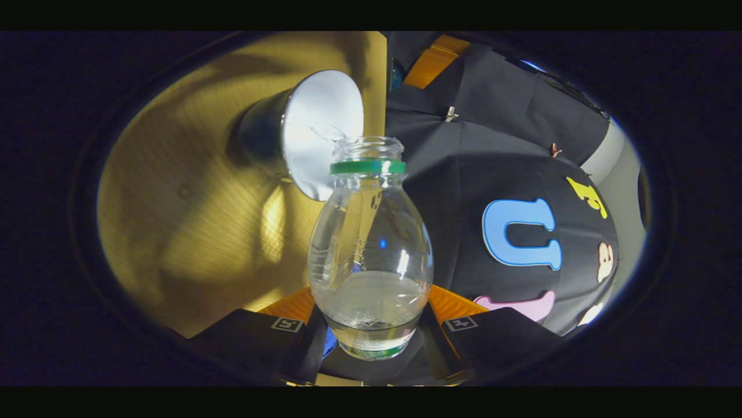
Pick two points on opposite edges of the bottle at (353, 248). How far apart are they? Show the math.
Real span: about 6.4 cm
Endpoints: (309, 248), (431, 248)
Span in pixels = 431 - 309 = 122 px
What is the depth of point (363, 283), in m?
0.079
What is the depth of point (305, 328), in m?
0.069
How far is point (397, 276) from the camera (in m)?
0.080
